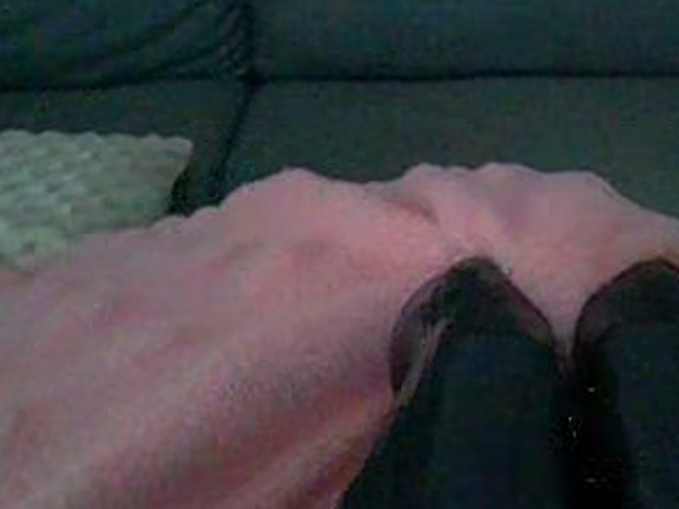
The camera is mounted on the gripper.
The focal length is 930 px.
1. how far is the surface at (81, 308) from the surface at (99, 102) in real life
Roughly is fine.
My estimate is 74 cm.
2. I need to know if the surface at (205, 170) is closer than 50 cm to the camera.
no
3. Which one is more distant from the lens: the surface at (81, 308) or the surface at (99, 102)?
The more distant is the surface at (99, 102).
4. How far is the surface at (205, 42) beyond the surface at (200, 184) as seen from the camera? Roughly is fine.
Around 14 cm, I think.
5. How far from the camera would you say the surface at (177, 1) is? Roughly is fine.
That's 86 cm.
